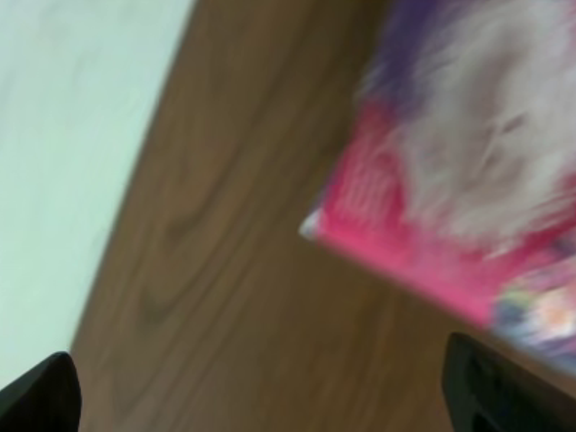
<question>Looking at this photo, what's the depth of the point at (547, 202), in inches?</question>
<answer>6 in.</answer>
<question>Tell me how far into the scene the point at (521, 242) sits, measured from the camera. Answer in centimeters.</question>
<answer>15 cm.</answer>
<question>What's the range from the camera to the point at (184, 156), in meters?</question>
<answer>0.32 m.</answer>
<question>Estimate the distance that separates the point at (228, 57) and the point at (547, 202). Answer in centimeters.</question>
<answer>21 cm.</answer>
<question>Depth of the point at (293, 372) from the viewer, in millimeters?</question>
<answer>268 mm.</answer>
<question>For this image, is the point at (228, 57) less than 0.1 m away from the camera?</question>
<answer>No.</answer>
